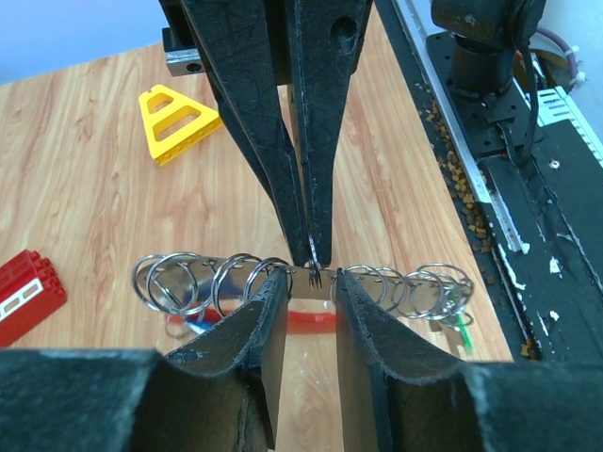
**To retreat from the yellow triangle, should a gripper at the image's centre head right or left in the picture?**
right

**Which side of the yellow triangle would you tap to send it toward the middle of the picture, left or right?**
left

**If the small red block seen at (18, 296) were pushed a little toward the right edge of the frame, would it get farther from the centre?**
no

